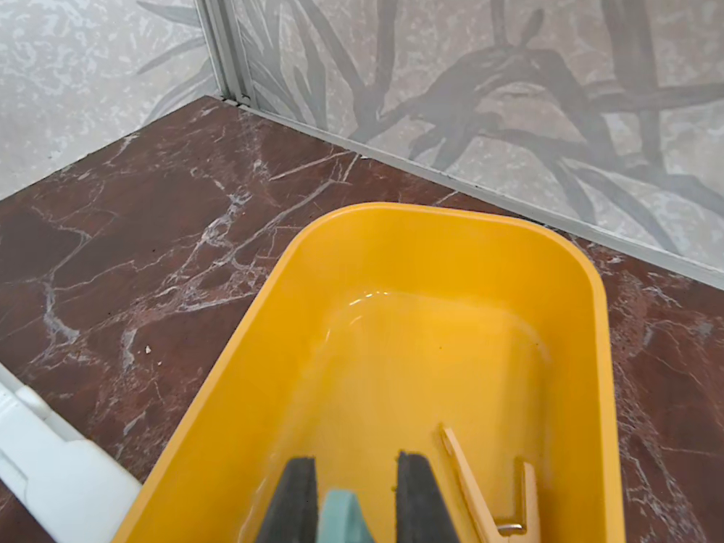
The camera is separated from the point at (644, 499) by 23.6 cm.
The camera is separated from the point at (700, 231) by 37.1 cm.
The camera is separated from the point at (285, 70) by 57.7 cm.
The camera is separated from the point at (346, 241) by 29.3 cm.
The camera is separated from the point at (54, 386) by 30.9 cm.
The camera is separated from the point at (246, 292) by 34.9 cm.
